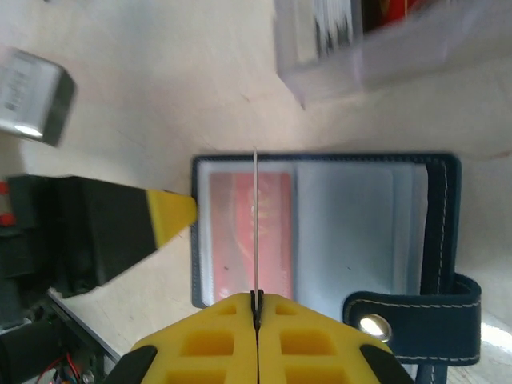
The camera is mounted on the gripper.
In gripper coordinates, how is the open card holder located at <446, 225> offset from the fingertips? -> right by 7.6 cm, then up by 0.6 cm, then forward by 3.9 cm
